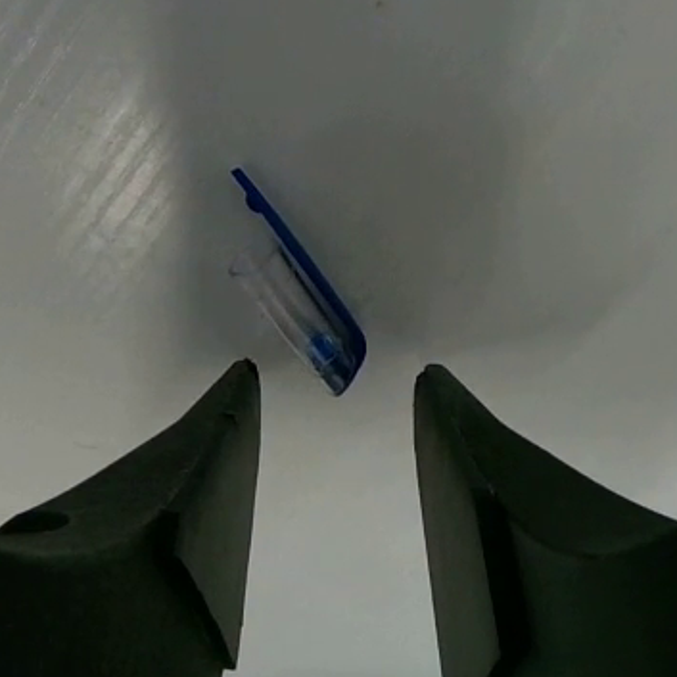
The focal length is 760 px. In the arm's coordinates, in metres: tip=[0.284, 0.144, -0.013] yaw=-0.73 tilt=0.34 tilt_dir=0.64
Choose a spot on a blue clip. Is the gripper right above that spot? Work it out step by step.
Blue clip: at (332, 351)
Going straight down, the gripper lands at: (333, 361)
Gap right in the image ≈ -0.001 m
Gap up in the image ≈ 0.002 m
Image right, in the arm's axes = (cos(yaw), sin(yaw)) = (cos(-0.73), sin(-0.73)) = (0.745, -0.667)
Image up, in the arm's axes = (-sin(yaw), cos(yaw)) = (0.667, 0.745)
Move = gap right · image right + gap up · image up = -0.001 · (0.745, -0.667) + 0.002 · (0.667, 0.745) = (0.001, 0.002) m
New position = tip + move = (0.284, 0.144) + (0.001, 0.002) = (0.285, 0.146) m
Distance to move = √(0.001² + 0.002²) = 0.002 m
Lined up (within 0.02 m)? 0.002 < 0.02, so yes
